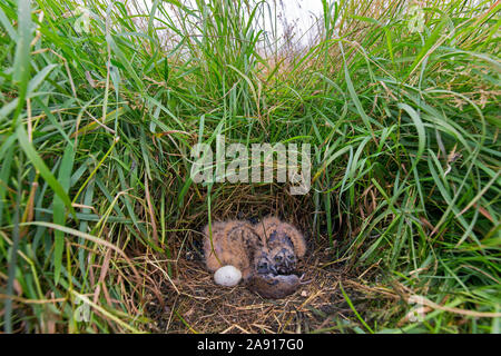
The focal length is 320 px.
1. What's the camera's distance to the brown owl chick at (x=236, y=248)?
Roughly 47.5 cm.
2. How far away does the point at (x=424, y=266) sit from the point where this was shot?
Roughly 33.4 cm.
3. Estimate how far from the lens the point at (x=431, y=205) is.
Roughly 37.4 cm.
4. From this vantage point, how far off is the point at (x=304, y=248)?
Roughly 47.2 cm.
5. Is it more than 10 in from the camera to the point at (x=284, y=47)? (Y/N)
Y.
